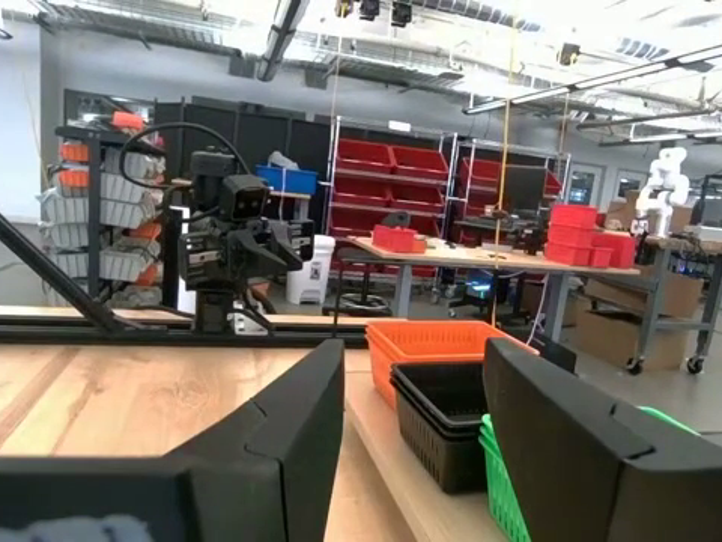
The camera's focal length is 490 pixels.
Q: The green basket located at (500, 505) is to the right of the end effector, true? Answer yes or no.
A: Yes
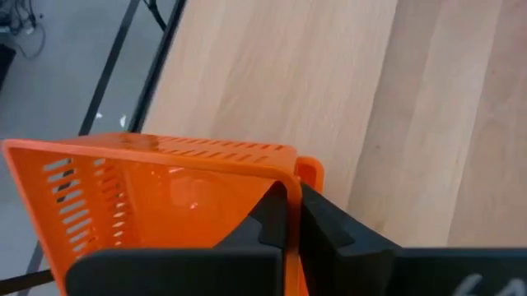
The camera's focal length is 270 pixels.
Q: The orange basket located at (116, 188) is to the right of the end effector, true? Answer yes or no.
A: No
